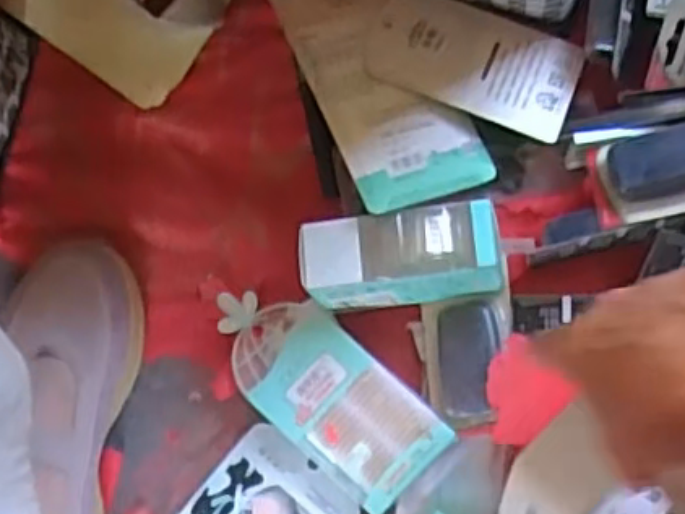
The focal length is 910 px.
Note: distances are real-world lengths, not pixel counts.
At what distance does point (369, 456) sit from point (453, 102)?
0.706ft

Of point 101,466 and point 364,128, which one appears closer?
point 364,128

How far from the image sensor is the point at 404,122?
518mm

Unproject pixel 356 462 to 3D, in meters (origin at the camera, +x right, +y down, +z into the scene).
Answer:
(0.008, 0.125, 0.545)

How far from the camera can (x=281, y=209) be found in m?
0.579

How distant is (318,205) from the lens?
0.576m

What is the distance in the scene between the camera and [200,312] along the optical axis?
1.945 ft

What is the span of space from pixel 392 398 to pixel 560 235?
0.139 m

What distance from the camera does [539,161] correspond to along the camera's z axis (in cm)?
55.0

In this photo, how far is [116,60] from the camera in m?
0.596

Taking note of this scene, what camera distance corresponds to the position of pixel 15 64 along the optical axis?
60.3 centimetres

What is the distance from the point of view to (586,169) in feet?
1.722

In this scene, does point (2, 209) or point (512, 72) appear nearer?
point (512, 72)

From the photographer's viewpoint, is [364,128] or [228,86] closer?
[364,128]

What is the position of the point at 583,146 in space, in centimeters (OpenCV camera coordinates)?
(13.9, -6.4, 52.4)

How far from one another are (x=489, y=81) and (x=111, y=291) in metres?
0.266

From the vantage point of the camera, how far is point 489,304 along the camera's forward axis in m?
0.545

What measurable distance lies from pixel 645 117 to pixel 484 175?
0.100m

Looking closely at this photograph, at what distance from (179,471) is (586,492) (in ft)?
1.003

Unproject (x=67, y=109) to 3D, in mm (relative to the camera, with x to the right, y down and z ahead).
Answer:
(-180, -96, 610)

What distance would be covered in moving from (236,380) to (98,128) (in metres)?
0.191
